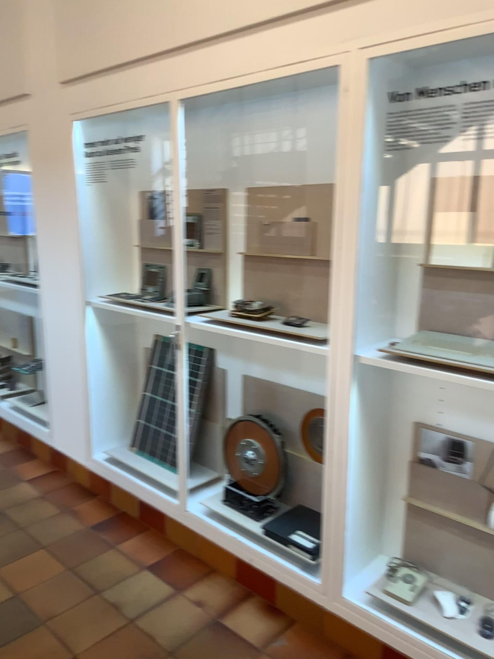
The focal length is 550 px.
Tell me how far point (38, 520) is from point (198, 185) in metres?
1.99

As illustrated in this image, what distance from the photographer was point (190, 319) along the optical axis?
2564 mm

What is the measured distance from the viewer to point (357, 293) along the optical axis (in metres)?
1.91

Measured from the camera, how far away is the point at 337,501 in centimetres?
208

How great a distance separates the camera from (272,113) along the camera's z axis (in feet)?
8.18

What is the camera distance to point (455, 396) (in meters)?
2.08

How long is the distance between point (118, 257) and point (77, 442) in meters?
1.19

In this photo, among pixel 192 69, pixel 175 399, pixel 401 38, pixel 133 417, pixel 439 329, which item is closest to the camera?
pixel 401 38

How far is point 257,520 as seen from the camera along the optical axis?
2.58 m

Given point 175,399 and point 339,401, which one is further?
point 175,399

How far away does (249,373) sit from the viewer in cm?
278

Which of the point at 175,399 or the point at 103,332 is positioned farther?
the point at 103,332

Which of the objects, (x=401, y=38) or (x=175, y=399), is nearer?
(x=401, y=38)

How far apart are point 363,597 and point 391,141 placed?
69.9 inches

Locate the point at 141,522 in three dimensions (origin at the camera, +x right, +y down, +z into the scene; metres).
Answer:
(-0.56, 1.07, 2.92)

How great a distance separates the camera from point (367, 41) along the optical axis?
67.6 inches

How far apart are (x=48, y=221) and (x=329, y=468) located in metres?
2.25

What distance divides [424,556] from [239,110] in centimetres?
215

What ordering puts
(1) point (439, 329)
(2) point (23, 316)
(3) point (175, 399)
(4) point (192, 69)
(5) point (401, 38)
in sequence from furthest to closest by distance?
(2) point (23, 316) → (3) point (175, 399) → (4) point (192, 69) → (1) point (439, 329) → (5) point (401, 38)

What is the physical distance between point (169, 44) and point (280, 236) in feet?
3.11

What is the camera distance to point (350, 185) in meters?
1.84

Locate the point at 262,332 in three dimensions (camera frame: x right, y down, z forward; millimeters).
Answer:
(70, 42, 2318)

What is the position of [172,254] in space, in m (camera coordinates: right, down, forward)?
(-0.33, -0.31, 2.47)
